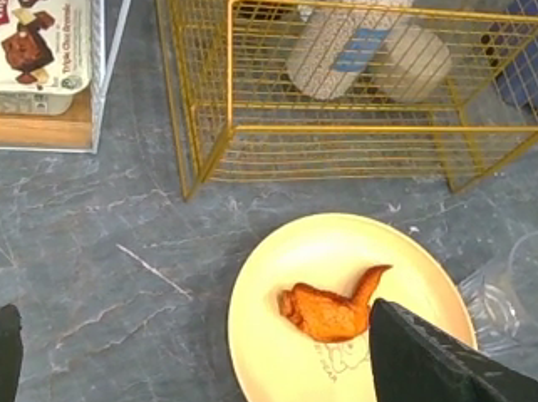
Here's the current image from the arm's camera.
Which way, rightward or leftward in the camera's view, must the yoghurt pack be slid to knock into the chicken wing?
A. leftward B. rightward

B

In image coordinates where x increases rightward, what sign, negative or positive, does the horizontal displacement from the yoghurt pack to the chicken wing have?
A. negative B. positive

B

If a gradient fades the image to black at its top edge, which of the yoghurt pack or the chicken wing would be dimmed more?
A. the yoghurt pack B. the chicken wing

A

